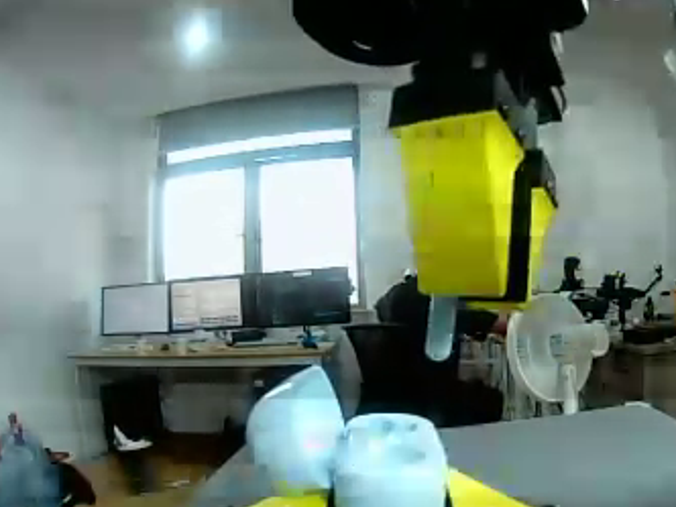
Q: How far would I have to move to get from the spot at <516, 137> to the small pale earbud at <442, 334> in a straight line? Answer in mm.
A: 56
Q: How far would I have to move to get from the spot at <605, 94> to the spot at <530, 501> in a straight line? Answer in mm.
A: 3207
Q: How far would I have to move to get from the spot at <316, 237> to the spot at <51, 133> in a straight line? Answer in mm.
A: 2051
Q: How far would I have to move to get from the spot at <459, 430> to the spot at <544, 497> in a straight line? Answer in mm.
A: 264
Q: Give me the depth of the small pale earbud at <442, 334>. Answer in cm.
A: 11.2
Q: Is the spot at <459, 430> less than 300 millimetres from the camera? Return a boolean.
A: false
